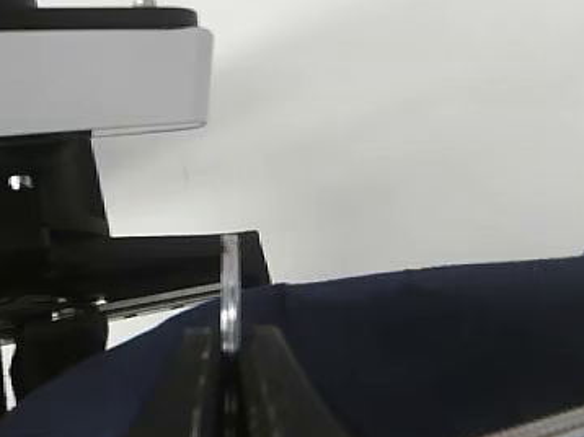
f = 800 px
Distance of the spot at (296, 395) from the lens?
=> 9.5 cm
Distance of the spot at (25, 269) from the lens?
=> 18.3 cm
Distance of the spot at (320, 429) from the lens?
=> 8.8 cm
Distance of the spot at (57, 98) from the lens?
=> 17.9 cm
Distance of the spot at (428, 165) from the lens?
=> 50.9 cm
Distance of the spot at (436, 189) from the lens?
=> 49.5 cm
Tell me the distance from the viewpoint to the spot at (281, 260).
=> 48.5 cm
